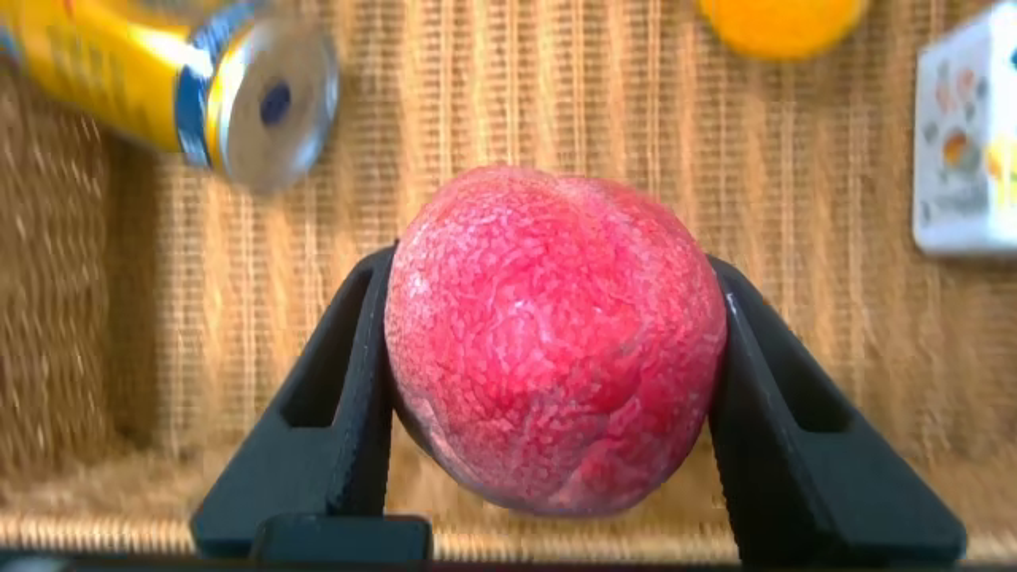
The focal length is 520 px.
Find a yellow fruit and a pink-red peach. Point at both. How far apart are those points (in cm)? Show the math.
Yellow fruit: pixel (771, 29), depth: about 18.0 cm
Pink-red peach: pixel (556, 320), depth: about 8.4 cm
Gap across the image: about 12.9 cm
Depth gap = 18.0 - 8.4 = 9.6 cm
Distance = sqrt(gap across the image^2 + depth gap^2) = sqrt(12.9^2 + 9.6^2) = 16.1 cm
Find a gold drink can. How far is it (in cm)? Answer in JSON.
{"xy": [202, 73], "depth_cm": 15.6}
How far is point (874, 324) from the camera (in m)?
0.21
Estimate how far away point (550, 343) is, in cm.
8.3
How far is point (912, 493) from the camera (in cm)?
7.4
